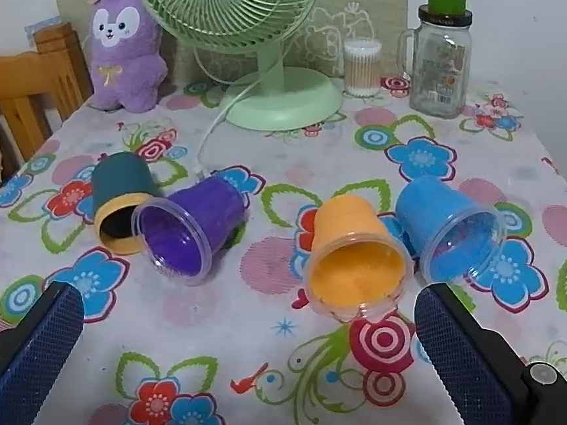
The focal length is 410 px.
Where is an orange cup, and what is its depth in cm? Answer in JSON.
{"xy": [358, 266], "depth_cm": 29.7}
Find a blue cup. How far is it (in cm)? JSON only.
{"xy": [457, 219], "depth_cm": 25.0}
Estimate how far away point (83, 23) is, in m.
0.655
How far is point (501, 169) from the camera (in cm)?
39.6
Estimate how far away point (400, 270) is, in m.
0.272
